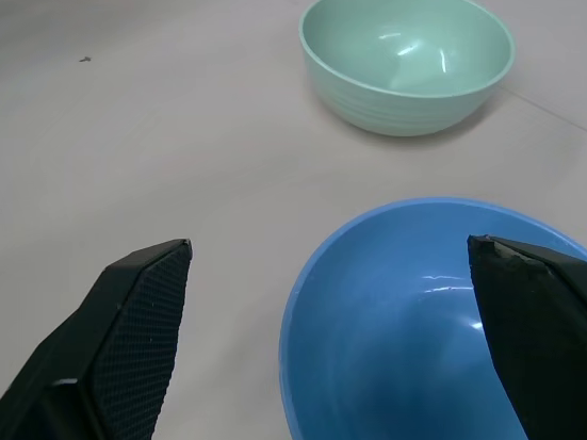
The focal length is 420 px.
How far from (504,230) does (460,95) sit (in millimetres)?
84

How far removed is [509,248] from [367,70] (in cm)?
23.0

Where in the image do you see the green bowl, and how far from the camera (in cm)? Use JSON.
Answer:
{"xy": [405, 54], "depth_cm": 29.0}

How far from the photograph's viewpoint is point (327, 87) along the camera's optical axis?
0.237 meters

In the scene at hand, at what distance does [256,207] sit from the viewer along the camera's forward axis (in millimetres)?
220

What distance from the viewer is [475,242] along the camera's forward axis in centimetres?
9.9

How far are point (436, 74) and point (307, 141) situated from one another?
109 millimetres

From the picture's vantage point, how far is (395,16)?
0.943 ft

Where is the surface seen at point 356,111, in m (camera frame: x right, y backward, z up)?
(0.036, -0.237, 0.062)

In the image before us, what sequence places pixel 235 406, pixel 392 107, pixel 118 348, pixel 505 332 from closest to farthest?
pixel 118 348, pixel 505 332, pixel 235 406, pixel 392 107

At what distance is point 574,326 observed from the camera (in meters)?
0.065

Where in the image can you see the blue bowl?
(438, 323)

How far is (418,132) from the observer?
240 mm

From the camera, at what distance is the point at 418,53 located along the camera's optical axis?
289 millimetres

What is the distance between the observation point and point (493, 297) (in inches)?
3.54

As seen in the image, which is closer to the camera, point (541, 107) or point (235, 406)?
point (235, 406)

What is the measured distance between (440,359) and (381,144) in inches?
5.05

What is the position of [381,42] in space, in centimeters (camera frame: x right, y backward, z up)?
(6.2, -29.0, 12.5)

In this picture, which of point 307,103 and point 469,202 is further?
point 307,103
